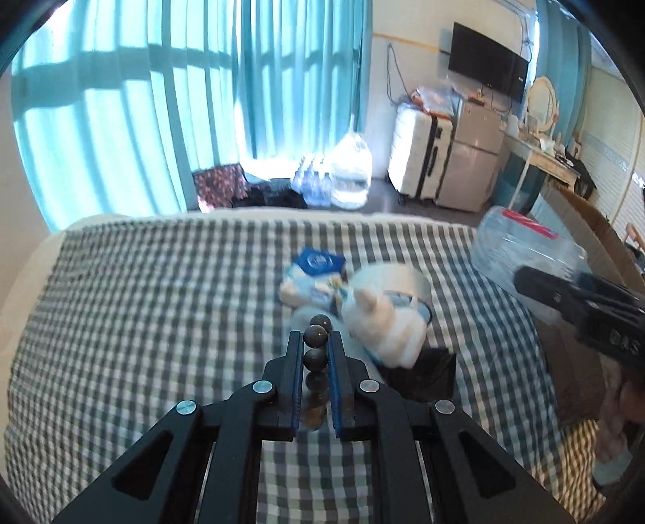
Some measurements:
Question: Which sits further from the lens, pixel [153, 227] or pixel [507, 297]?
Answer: Pixel [153, 227]

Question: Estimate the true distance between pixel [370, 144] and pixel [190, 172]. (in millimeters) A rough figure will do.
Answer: About 1259mm

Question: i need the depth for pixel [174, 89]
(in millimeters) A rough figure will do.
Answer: About 735mm

